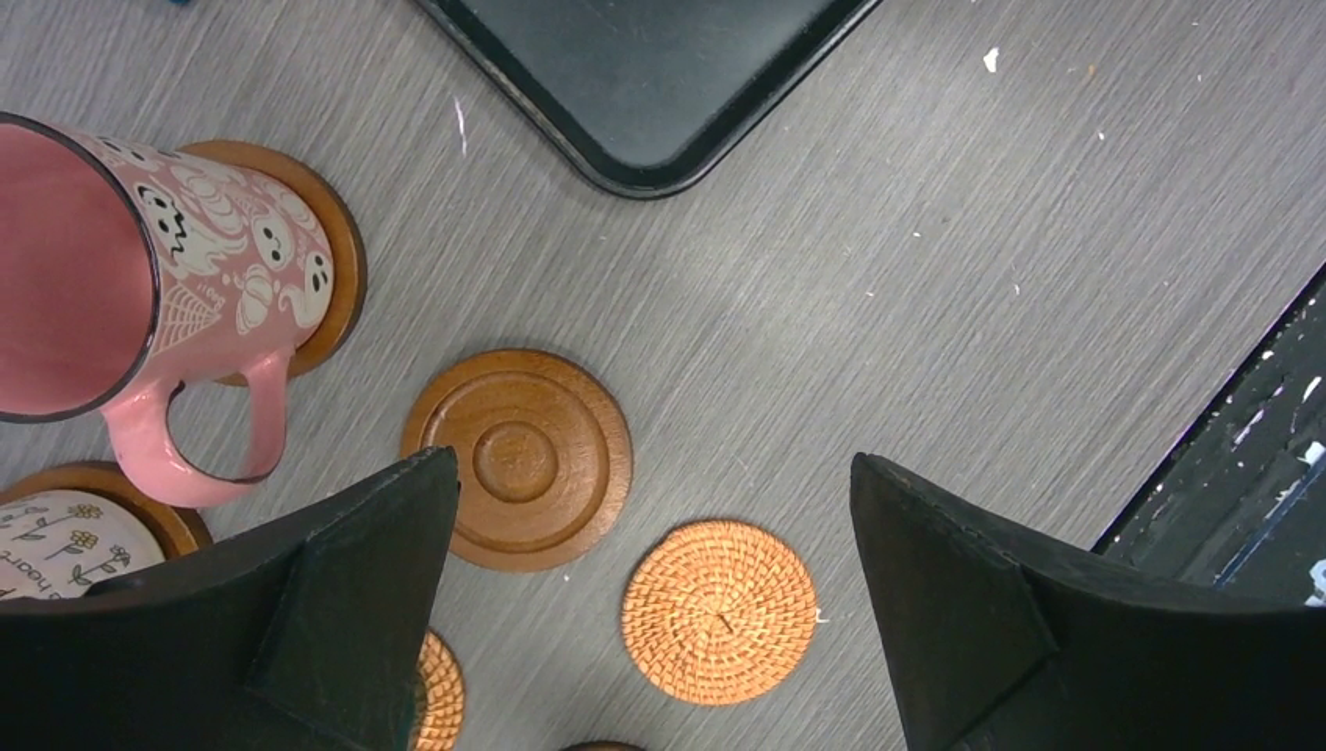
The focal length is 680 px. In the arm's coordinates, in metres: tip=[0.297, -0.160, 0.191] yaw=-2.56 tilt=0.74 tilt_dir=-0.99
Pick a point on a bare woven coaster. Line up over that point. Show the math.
Bare woven coaster: pixel (720, 590)
Where the gripper would land: (655, 368)
Offset right in the image ≈ 0.033 m
Offset up in the image ≈ -0.112 m
Image right, in the arm's axes = (cos(yaw), sin(yaw)) = (cos(-2.56), sin(-2.56)) = (-0.836, -0.549)
Image up, in the arm's axes = (-sin(yaw), cos(yaw)) = (0.549, -0.836)
Move = offset right × image right + offset up × image up = 0.033 × (-0.836, -0.549) + (-0.112) × (0.549, -0.836) = (-0.089, 0.076) m
Target = tip + move = (0.297, -0.160) + (-0.089, 0.076) = (0.208, -0.084) m
Length of the move = √((-0.089)² + 0.076²) = 0.117 m
Lined up before moving (within 0.02 m)? 0.117 ≥ 0.02, so no
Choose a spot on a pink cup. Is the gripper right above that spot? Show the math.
Pink cup: pixel (168, 254)
Where the gripper would land: (655, 368)
Offset right in the image ≈ -0.140 m
Offset up in the image ≈ 0.048 m
Image right, in the arm's axes = (cos(yaw), sin(yaw)) = (cos(-2.56), sin(-2.56)) = (-0.836, -0.549)
Image up, in the arm's axes = (-sin(yaw), cos(yaw)) = (0.549, -0.836)
Move = offset right × image right + offset up × image up = -0.140 × (-0.836, -0.549) + 0.048 × (0.549, -0.836) = (0.143, 0.037) m
Target = tip + move = (0.297, -0.160) + (0.143, 0.037) = (0.440, -0.123) m
Length of the move = √(0.143² + 0.037²) = 0.148 m
Lined up (within 0.02 m)? 0.148 ≥ 0.02, so no
